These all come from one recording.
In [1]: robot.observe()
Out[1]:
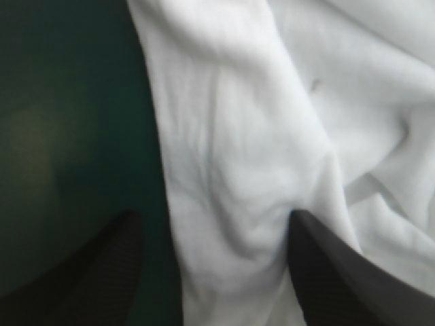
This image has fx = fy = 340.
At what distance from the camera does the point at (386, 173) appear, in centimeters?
11.8
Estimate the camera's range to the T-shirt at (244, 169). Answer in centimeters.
11.2
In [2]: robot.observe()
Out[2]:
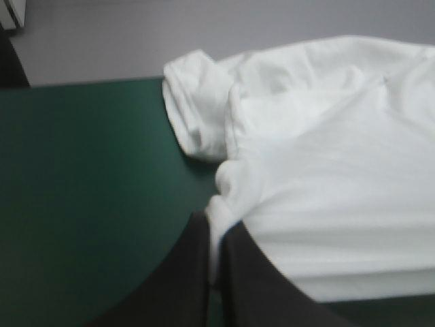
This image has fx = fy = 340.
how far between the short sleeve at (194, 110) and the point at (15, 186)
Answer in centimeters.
18.0
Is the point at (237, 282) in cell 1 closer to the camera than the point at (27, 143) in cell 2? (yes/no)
yes
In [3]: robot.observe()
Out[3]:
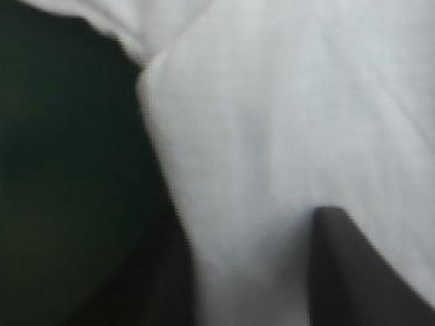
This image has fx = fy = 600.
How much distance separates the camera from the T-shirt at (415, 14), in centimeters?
10.7
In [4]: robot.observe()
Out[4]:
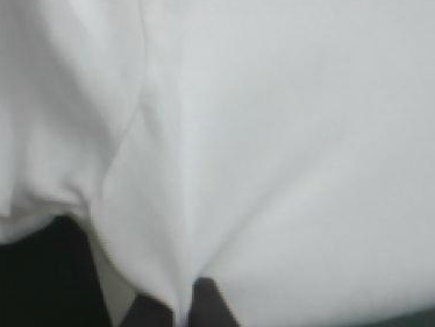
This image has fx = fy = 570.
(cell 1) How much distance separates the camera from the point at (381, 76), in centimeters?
10.6
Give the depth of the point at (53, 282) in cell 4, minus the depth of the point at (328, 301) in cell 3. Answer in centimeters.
8.4
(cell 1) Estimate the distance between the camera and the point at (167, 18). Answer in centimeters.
10.0
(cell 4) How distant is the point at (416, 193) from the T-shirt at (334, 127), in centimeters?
3.5
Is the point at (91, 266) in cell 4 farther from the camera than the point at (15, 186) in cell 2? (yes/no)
no
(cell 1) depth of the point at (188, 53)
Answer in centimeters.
10.4
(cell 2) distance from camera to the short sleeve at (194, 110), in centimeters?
35.0
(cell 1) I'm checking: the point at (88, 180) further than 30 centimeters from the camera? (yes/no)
no
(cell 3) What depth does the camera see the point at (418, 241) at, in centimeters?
12.2
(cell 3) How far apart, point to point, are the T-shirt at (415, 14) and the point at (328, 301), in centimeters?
5.4
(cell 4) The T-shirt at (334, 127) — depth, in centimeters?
19.2
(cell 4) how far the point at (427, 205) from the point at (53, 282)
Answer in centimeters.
12.5
